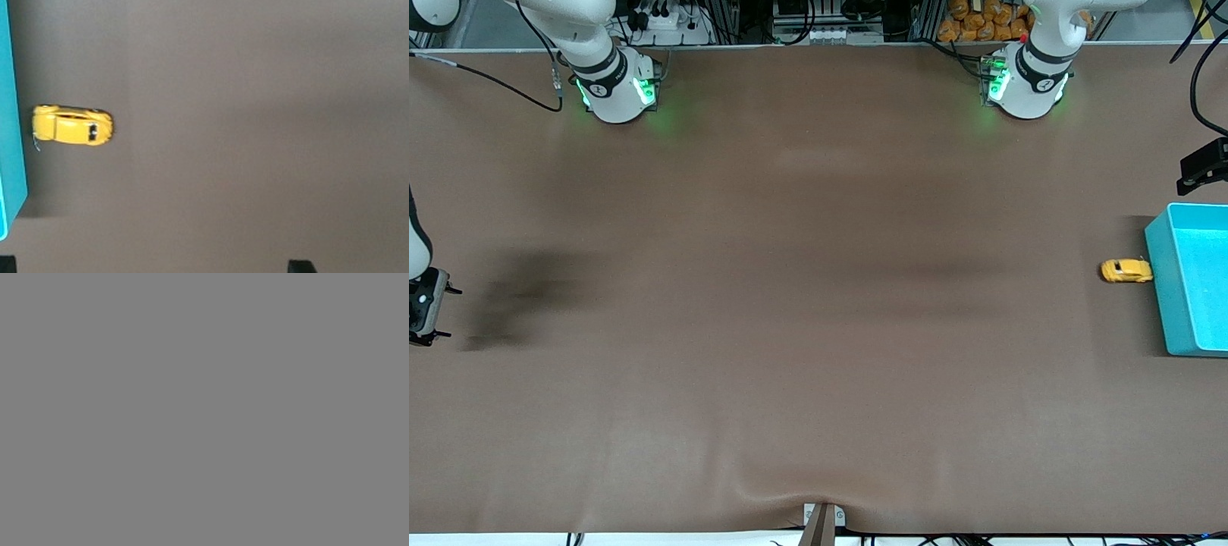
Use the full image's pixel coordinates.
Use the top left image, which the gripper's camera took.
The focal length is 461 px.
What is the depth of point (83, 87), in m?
0.625
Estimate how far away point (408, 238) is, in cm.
66.5
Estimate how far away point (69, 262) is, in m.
0.687
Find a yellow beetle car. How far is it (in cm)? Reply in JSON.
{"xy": [72, 127], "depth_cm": 61.1}
